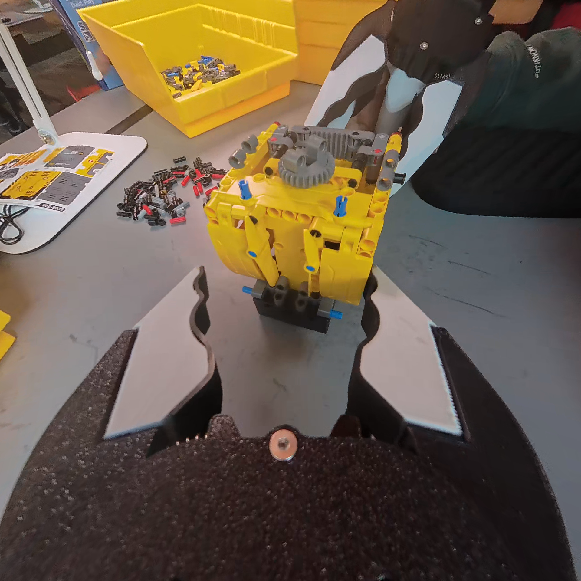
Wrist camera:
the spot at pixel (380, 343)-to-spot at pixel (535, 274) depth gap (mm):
115
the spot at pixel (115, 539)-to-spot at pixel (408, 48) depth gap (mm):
142
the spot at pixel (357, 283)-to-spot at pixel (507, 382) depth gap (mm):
34
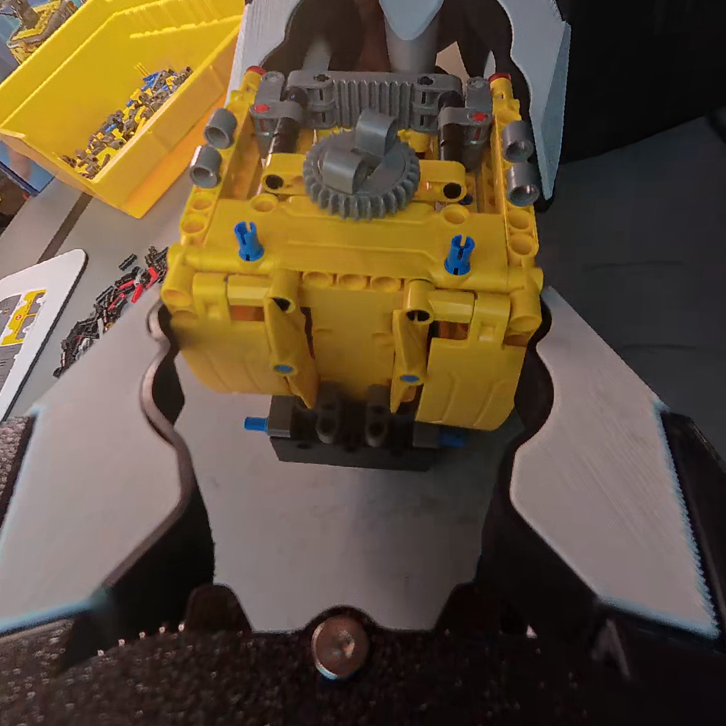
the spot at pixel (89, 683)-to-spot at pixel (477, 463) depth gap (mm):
132
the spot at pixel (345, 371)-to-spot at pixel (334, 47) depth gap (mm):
65
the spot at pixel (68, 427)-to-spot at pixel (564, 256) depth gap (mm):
123
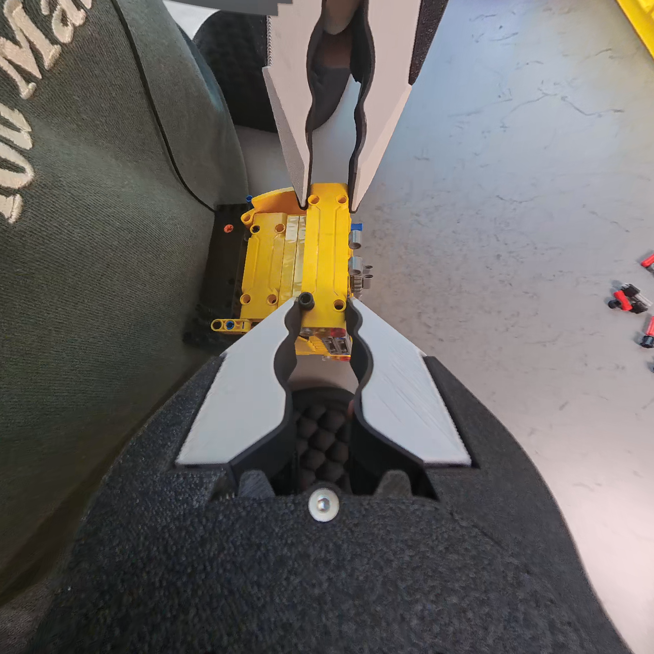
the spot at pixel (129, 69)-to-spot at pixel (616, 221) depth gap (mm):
91
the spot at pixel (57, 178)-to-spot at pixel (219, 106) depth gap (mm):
100
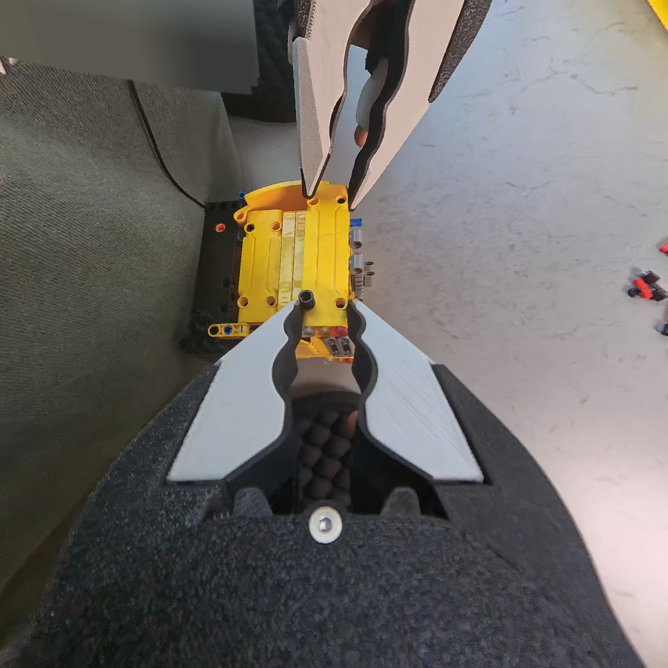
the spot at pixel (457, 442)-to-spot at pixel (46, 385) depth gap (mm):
31
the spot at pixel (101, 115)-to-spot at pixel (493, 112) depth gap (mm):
142
